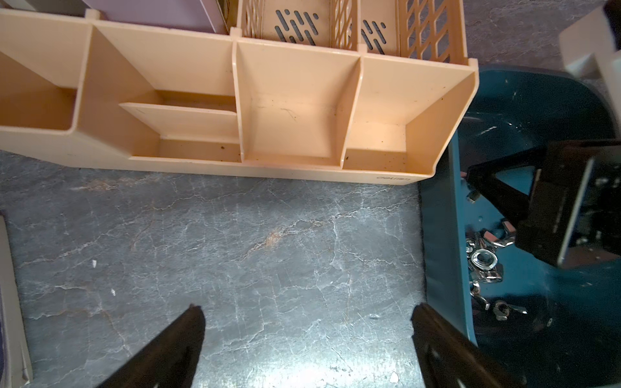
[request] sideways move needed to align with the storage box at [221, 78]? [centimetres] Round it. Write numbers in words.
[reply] seven centimetres left
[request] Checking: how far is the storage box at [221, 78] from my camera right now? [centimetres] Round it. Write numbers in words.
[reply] seventeen centimetres
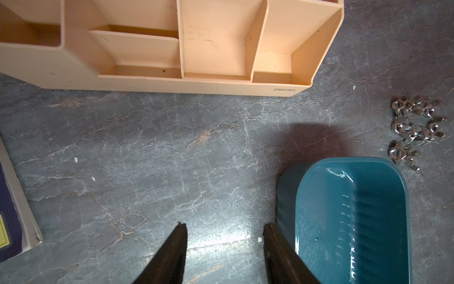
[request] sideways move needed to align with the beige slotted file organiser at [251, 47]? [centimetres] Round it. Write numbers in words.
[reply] three centimetres right
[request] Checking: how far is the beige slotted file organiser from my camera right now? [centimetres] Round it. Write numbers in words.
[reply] eighteen centimetres
